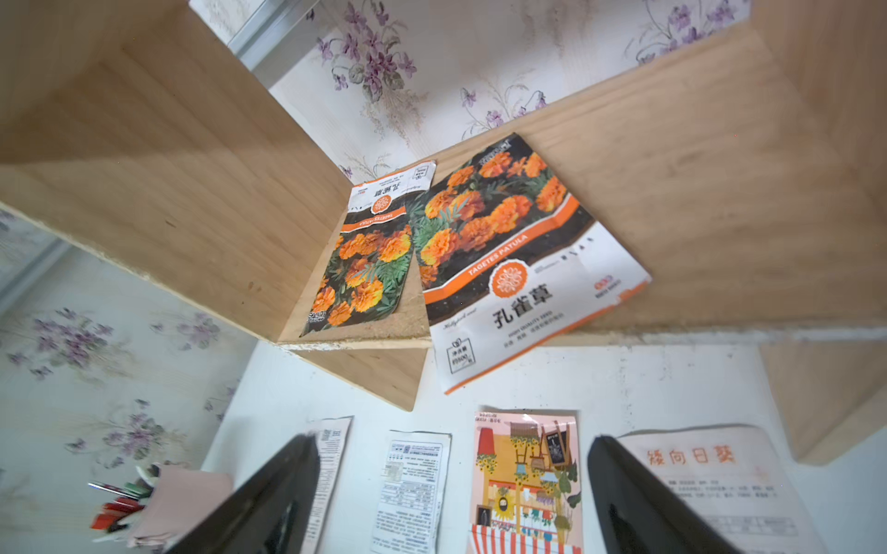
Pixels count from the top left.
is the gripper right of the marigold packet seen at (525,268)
no
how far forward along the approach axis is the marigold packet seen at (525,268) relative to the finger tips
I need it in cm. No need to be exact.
Estimated 10cm.
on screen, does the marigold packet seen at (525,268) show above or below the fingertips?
In the camera image, the marigold packet seen at (525,268) is above the fingertips.
